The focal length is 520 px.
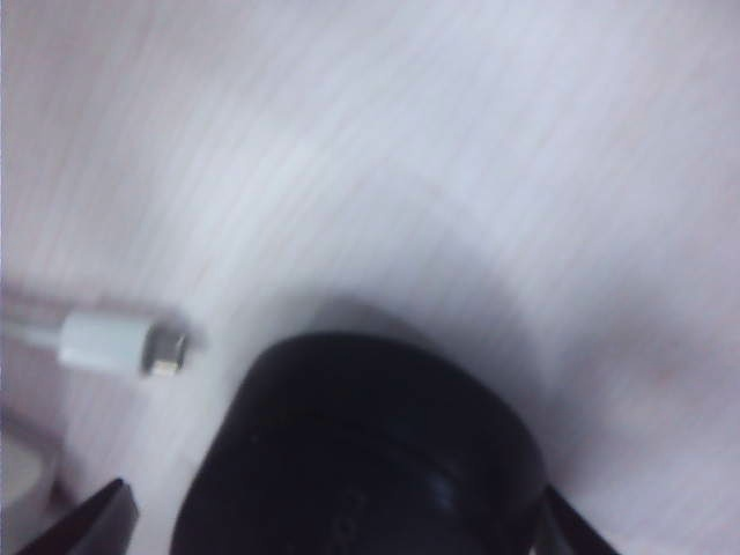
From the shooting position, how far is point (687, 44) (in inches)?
3.10

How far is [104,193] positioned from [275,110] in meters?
0.043

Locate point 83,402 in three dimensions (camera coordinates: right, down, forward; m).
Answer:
(-0.071, 0.030, 0.126)

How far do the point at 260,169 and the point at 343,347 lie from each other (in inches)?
1.48

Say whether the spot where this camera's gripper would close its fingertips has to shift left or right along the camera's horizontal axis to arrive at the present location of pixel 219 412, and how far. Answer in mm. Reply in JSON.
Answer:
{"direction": "left", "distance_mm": 26}

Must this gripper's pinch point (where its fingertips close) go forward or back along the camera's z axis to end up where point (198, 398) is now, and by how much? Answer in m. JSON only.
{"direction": "forward", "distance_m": 0.022}

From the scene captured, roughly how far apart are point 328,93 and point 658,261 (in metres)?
0.063

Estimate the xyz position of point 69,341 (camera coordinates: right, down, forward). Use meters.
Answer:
(-0.065, 0.013, 0.111)

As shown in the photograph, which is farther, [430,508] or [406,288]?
[406,288]

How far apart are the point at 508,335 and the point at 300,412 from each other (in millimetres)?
40

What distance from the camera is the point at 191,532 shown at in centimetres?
8.9

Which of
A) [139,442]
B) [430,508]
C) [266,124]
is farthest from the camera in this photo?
[139,442]

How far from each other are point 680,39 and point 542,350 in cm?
5.4

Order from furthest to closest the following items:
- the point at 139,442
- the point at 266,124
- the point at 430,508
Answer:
the point at 139,442 → the point at 266,124 → the point at 430,508

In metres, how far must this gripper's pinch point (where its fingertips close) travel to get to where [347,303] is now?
0.034

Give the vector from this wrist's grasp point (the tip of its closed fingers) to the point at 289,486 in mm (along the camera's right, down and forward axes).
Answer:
(-4, -7, -16)

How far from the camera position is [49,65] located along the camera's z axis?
0.106 m

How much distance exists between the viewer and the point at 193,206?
0.106 meters

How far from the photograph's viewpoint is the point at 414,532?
75mm

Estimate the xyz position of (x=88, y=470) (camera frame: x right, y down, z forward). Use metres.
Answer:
(-0.072, 0.047, 0.131)

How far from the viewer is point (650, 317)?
3.52 inches

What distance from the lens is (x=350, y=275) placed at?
10.1cm

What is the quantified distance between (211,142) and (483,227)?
54 mm

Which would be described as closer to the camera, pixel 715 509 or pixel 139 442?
pixel 715 509

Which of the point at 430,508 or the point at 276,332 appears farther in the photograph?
the point at 276,332

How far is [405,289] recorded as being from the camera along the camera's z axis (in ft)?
0.325

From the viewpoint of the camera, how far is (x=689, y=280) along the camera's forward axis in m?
0.086
